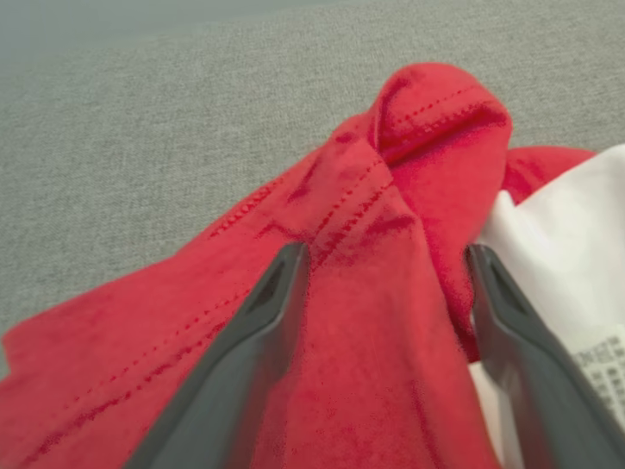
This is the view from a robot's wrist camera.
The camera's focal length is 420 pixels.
The spot at pixel <177, 239> appears at a camera distance of 5.9 inches.
Between the spot at pixel <275, 62> and the spot at pixel <478, 281>, the one that lies farther from the camera is the spot at pixel <275, 62>.
Between the spot at pixel <53, 19> and the spot at pixel <516, 337>, the lens is nearest to the spot at pixel <516, 337>.
The distance from the camera to the spot at pixel <583, 458> is 2.2 inches.
In camera coordinates, the spot at pixel <188, 428> has a depth of 2.6 inches.
